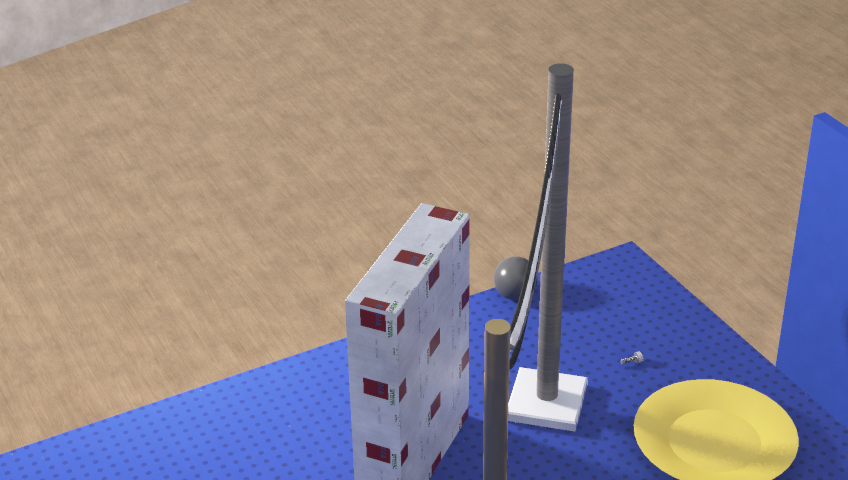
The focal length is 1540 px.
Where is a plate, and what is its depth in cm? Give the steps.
Pixel: (715, 432)
Edge pixels: (634, 429), (796, 429)
Size in the image = 796 - 634 = 162 px
Physical size ~ 18.5 cm
Distance from the camera = focal length * physical size / size in the image = 1540 * 18.5 / 162 = 175.9 cm
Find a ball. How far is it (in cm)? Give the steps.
Pixel: (511, 277)
Edge pixels: (503, 296), (514, 256)
Size in the image = sqrt((514 - 503)**2 + (296 - 256)**2) = 41 px
Physical size ~ 5.4 cm
Distance from the camera = focal length * physical size / size in the image = 1540 * 5.4 / 41 = 202.8 cm
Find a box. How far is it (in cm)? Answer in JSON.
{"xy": [410, 348], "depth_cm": 156.1}
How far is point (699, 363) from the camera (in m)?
1.88
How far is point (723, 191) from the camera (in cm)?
386.0
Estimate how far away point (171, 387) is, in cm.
326.6
